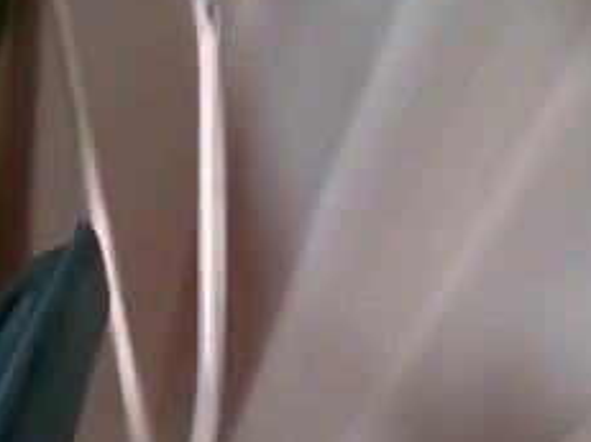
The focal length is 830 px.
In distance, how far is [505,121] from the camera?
18.60 inches

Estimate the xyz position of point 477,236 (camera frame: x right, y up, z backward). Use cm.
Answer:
(11.7, -1.0, -52.7)

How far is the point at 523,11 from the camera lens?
43.2 cm

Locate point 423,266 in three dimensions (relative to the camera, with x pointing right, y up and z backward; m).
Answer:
(0.086, -0.032, -0.556)

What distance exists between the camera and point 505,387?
60.1 cm

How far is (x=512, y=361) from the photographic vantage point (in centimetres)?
58.4

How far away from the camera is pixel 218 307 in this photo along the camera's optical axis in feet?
2.112

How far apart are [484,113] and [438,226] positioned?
88 mm

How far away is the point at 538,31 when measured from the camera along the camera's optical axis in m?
0.436

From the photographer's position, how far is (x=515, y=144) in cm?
47.9

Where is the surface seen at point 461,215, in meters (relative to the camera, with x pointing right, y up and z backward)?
(0.105, 0.003, -0.521)

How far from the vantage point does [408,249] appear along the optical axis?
1.808ft

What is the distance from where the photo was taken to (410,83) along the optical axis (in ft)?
1.564
